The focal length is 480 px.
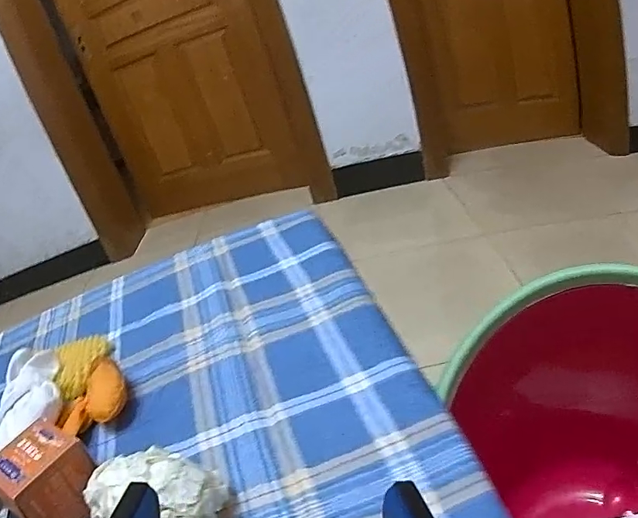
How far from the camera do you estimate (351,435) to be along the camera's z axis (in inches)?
8.59

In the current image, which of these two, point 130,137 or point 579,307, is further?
point 130,137

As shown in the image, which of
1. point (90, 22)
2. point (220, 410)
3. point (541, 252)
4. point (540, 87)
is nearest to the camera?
point (220, 410)

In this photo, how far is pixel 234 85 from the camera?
1.83 meters

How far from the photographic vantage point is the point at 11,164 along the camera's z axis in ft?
5.39

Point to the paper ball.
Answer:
[163,502]

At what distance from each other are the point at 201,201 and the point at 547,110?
163.2 cm

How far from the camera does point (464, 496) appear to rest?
0.574 feet

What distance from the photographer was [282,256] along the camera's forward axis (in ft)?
1.28

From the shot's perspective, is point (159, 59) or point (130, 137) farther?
point (130, 137)

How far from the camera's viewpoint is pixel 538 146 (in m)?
1.95

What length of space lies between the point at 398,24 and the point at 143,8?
983 millimetres

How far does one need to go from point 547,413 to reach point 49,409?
0.38 metres

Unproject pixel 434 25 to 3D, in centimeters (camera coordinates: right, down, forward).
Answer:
(47.3, -95.9, 172.3)

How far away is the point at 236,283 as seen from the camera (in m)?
0.37

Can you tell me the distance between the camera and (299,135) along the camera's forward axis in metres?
1.72

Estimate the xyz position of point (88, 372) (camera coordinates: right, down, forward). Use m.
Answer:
(-0.151, 0.070, 0.280)

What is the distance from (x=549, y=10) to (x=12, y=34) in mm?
2130
